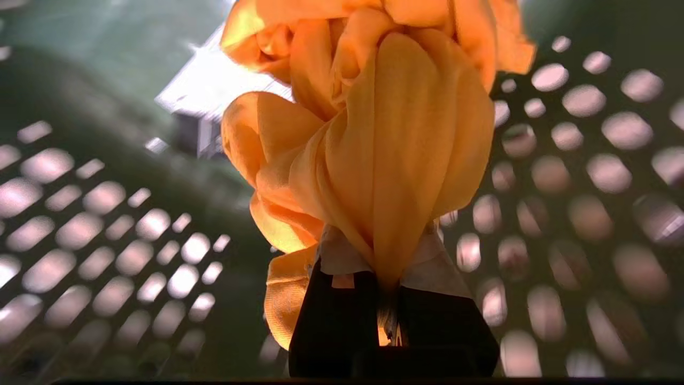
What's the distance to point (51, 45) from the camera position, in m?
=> 0.231 meters
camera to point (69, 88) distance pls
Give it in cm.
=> 24.6 centimeters
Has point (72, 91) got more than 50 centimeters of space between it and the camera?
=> nope
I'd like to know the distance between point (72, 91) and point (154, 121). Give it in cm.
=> 5.4 centimeters
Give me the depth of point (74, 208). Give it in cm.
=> 24.1 centimeters
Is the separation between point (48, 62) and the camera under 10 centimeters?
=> nope
